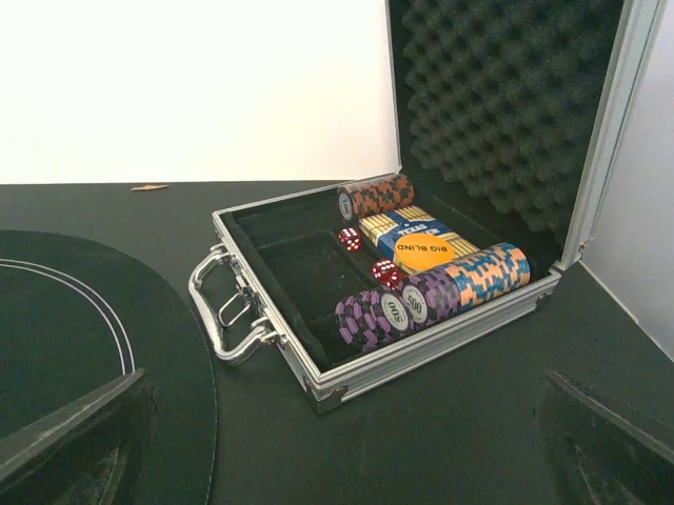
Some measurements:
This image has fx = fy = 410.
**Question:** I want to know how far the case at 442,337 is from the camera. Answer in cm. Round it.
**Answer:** The range from the camera to the case at 442,337 is 26 centimetres.

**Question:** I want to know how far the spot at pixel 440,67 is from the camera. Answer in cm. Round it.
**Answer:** The range from the camera to the spot at pixel 440,67 is 33 centimetres.

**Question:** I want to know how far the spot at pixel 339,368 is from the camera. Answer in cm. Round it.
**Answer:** The range from the camera to the spot at pixel 339,368 is 23 centimetres.

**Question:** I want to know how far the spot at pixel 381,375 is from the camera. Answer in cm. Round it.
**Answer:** The range from the camera to the spot at pixel 381,375 is 25 centimetres.

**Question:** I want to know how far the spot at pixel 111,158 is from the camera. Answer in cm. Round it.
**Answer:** The range from the camera to the spot at pixel 111,158 is 46 centimetres.

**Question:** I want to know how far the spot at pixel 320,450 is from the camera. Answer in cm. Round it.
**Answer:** The range from the camera to the spot at pixel 320,450 is 22 centimetres.

